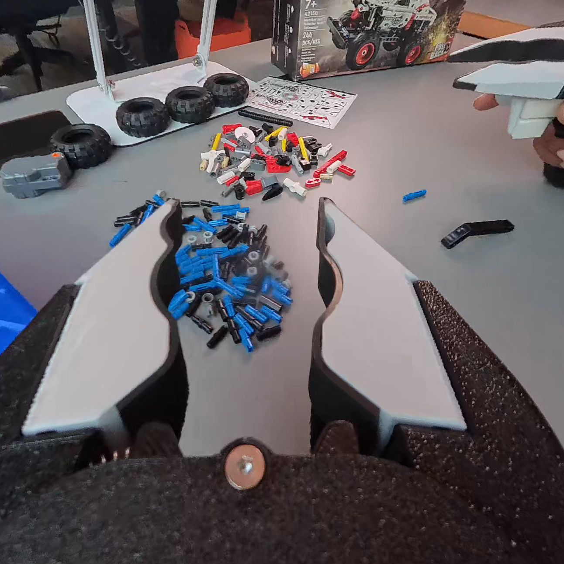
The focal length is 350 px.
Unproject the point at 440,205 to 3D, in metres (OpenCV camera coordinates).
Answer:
(0.139, -0.071, 0.319)

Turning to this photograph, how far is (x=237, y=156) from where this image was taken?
1.113 feet

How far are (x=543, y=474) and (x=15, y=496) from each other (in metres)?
0.080

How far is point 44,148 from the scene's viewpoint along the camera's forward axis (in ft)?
1.119

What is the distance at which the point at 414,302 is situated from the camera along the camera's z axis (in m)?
0.091

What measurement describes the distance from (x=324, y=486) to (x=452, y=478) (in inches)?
0.83

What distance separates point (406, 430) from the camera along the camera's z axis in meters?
0.067

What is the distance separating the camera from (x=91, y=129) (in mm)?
324

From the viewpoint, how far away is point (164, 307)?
9.2cm

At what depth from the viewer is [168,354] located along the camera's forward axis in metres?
0.074

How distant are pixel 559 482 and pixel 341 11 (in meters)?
0.518

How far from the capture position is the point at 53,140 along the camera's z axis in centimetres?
30.8

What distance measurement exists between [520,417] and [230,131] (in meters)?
0.375

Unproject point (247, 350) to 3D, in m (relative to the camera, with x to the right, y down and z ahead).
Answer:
(-0.022, 0.039, 0.216)

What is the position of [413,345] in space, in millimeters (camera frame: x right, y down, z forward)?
(28, 13, 80)

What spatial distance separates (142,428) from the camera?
6.7 centimetres
